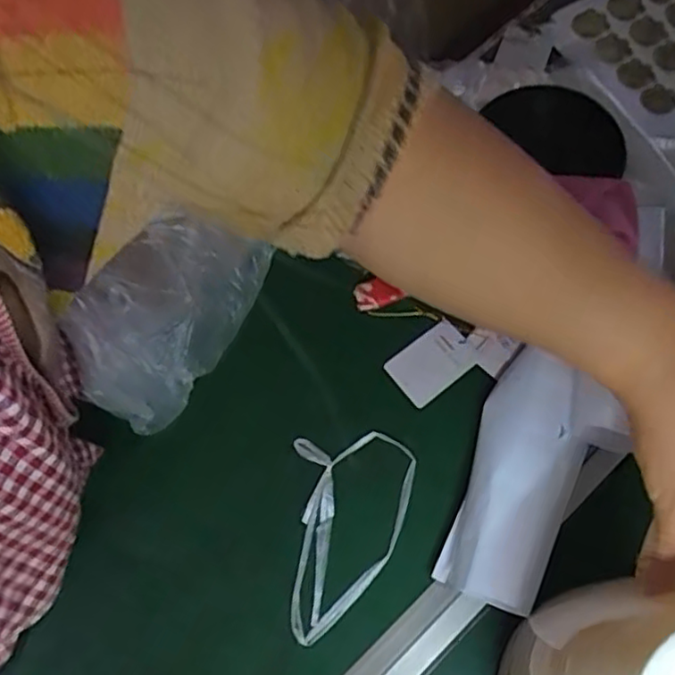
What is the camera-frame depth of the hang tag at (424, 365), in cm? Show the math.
Edge pixels: (402, 393), (469, 338)
True size across the view ≈ 7.3 cm
Size in the image = √((469 - 402)² + (393 - 338)²) = 87 px
Focal length ≈ 660 px
Depth = focal length · true size / size in the image = 660 · 7.3 / 87 = 55.4 cm
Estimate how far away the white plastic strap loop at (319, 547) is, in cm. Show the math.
Edge pixels: (309, 440), (305, 648)
True size across the view ≈ 16.3 cm
Size in the image = √((309 - 305)² + (648 - 440)²) = 208 px
Depth = focal length · true size / size in the image = 660 · 16.3 / 208 = 51.7 cm
